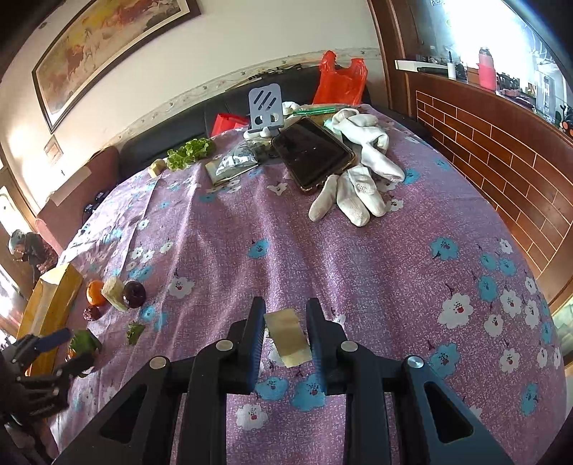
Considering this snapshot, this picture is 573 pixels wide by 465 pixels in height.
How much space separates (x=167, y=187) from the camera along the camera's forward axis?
15.81 inches

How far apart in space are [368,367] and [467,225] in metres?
0.159

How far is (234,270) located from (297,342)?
0.363 feet

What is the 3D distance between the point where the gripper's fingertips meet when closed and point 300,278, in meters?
0.043

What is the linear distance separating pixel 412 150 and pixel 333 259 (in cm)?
19.5

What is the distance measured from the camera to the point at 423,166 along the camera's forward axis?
0.201m

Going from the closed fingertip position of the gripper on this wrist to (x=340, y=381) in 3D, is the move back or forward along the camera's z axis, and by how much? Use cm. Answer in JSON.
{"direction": "back", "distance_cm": 6.5}

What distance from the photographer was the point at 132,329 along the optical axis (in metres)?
0.173

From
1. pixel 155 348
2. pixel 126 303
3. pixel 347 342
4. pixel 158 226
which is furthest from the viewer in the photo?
pixel 158 226

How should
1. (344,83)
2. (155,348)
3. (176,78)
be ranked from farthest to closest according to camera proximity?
(176,78) > (344,83) > (155,348)

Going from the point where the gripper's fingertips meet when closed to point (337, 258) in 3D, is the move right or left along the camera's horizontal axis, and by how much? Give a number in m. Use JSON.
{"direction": "right", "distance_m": 0.041}

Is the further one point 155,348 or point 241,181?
point 241,181

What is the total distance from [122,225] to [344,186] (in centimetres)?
41.6

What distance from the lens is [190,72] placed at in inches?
43.55

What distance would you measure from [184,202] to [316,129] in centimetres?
22.4

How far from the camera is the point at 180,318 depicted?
170 millimetres

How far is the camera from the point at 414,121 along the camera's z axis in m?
0.812

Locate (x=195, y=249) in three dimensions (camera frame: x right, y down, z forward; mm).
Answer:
(-92, 2, 218)

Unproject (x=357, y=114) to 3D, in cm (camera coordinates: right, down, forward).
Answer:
(9.7, -17.2, 23.7)

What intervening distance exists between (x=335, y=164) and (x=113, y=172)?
190.3 centimetres

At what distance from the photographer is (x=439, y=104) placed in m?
0.613

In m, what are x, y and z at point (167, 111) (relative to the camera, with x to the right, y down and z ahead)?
(-0.884, -1.043, 1.278)

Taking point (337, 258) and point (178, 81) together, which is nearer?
point (337, 258)

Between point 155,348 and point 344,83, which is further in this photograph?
point 344,83

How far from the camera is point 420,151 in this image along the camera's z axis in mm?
227

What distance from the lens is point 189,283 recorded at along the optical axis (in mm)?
193

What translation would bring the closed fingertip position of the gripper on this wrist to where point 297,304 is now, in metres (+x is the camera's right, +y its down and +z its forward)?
(0.009, 0.004, 0.024)
